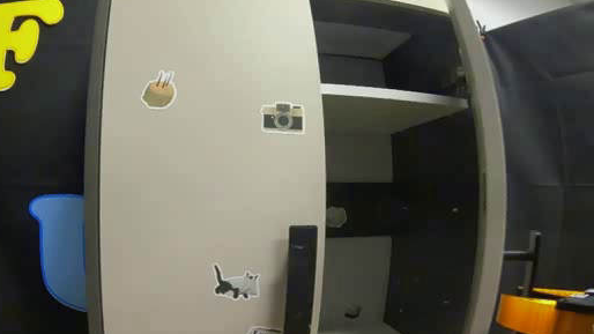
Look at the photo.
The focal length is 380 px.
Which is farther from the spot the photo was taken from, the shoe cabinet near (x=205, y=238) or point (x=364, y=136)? Point (x=364, y=136)
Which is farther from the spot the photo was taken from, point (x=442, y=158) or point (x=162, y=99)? Point (x=442, y=158)
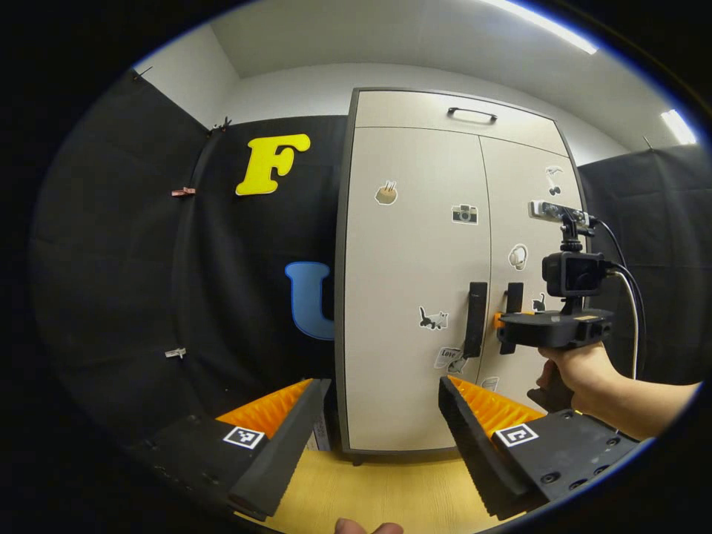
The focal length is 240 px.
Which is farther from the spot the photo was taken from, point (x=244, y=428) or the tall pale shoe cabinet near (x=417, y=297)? The tall pale shoe cabinet near (x=417, y=297)
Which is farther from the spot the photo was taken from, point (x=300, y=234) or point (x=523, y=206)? Point (x=300, y=234)
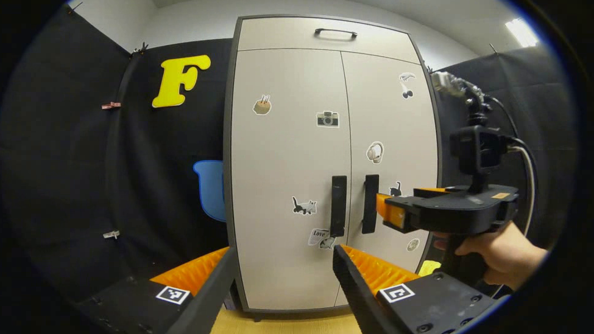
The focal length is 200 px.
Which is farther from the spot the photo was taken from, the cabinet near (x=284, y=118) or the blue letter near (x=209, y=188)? The blue letter
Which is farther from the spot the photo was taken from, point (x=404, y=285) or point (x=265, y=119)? Point (x=265, y=119)
